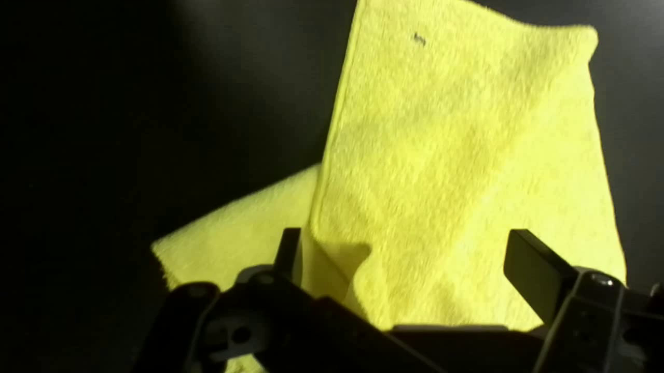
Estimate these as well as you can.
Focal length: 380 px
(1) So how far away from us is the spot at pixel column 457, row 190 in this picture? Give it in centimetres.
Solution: 25.5 cm
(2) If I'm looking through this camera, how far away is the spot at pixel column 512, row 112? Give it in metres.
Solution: 0.262 m
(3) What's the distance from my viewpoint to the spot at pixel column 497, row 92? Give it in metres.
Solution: 0.261 m
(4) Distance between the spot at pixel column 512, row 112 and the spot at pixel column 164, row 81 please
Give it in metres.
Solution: 0.228 m
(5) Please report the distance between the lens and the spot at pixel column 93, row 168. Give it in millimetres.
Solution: 228 mm
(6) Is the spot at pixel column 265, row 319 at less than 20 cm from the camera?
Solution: Yes
